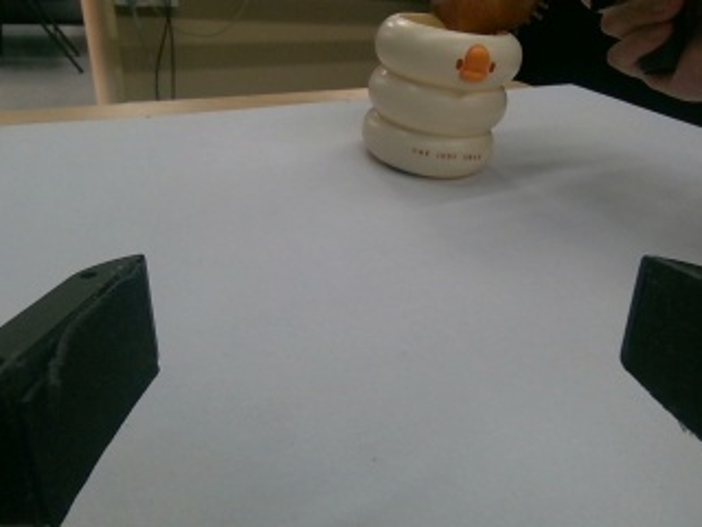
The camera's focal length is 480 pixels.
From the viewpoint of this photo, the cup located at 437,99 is 322 millimeters away.
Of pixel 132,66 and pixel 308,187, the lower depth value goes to pixel 308,187.
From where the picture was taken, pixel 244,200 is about 297 millimeters away.
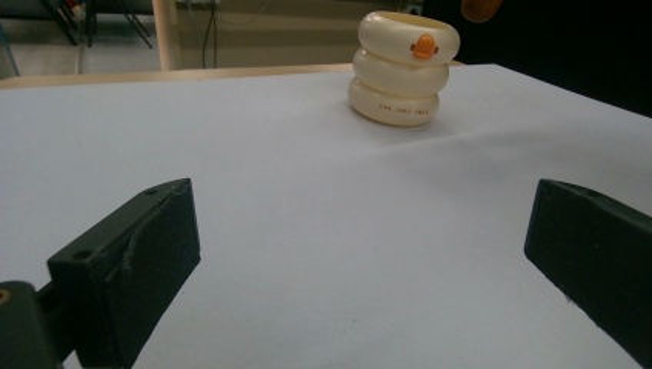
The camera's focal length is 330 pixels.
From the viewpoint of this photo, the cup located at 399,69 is 324 millimeters away.
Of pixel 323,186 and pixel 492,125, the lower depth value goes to pixel 323,186.
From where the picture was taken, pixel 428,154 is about 321 millimeters away.
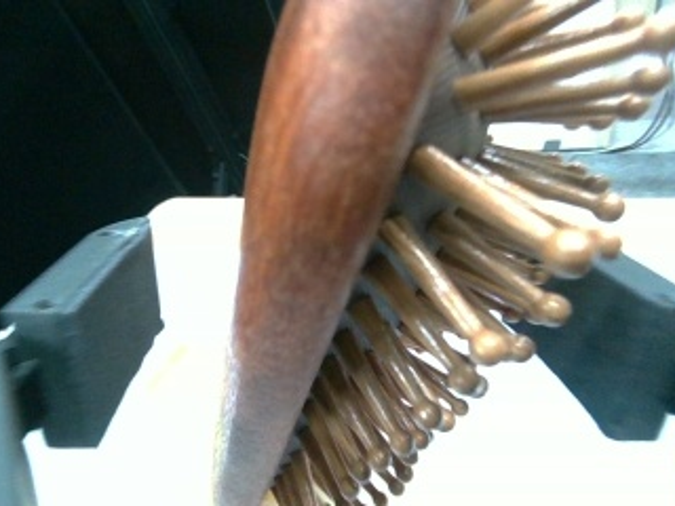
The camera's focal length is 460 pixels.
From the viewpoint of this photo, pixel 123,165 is 1145 millimeters away.
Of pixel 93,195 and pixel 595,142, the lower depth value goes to pixel 93,195.
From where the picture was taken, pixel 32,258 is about 1042 millimeters away.
